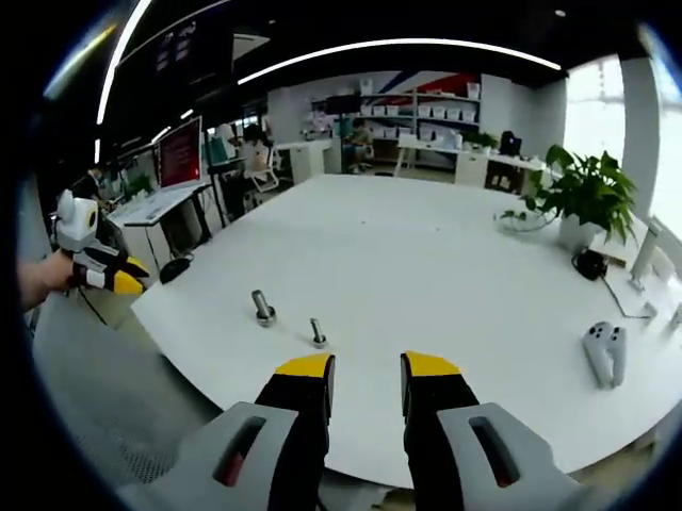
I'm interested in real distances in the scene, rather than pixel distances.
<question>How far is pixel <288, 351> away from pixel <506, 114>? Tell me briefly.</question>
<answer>5.62 m</answer>
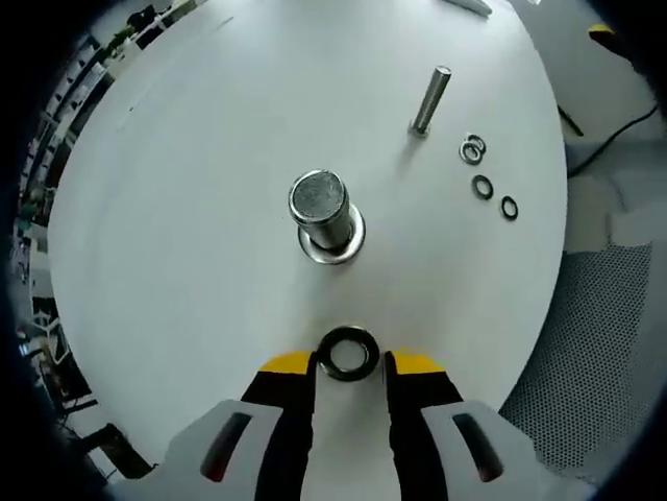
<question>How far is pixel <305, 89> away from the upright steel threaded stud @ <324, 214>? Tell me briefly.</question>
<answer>0.15 m</answer>
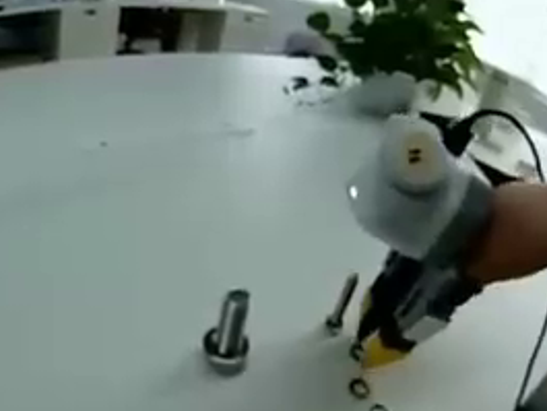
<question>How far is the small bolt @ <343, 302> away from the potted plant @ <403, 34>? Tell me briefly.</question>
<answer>0.80 m</answer>
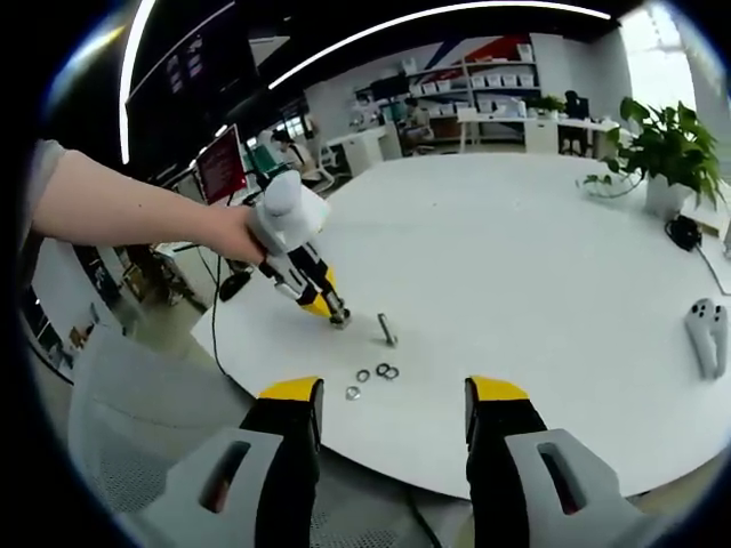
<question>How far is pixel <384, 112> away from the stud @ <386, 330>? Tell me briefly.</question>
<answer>4.12 m</answer>
